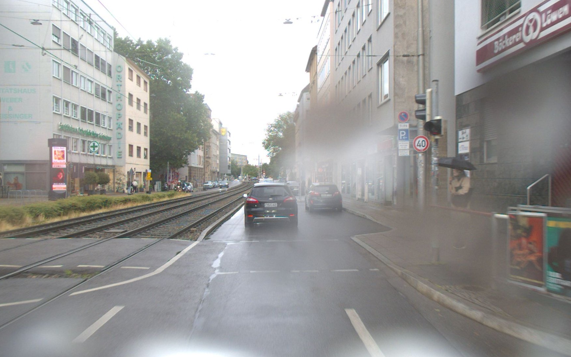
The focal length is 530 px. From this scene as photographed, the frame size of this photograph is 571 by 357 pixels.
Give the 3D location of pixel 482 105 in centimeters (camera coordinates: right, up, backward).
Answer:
(568, 199, -1533)

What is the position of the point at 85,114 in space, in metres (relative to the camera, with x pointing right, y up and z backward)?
(-21.86, 6.69, -57.68)

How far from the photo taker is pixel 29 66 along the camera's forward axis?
158 feet

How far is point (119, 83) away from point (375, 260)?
2498 inches

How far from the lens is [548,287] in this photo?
19.3 ft

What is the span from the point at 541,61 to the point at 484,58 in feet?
8.30

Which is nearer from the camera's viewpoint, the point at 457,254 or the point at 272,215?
the point at 457,254

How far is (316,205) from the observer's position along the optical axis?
2699 centimetres

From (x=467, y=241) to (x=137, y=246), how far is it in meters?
7.17

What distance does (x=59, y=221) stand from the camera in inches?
789

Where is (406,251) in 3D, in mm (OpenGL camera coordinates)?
(2392, -1376, -10479)

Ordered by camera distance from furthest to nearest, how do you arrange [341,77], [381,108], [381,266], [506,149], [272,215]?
[341,77] → [381,108] → [272,215] → [506,149] → [381,266]

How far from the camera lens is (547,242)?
5980mm

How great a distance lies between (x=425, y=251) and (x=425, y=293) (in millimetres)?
3371

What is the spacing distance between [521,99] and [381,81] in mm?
11324

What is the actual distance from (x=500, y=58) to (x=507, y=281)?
8.59 metres

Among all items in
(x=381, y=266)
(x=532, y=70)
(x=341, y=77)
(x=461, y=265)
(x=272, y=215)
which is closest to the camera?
(x=461, y=265)

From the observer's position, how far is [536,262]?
614 centimetres

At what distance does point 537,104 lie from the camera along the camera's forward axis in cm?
1227

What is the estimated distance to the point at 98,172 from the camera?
6008cm

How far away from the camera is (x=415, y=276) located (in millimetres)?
7998

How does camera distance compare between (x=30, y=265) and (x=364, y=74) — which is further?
(x=364, y=74)

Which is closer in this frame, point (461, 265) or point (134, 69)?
point (461, 265)
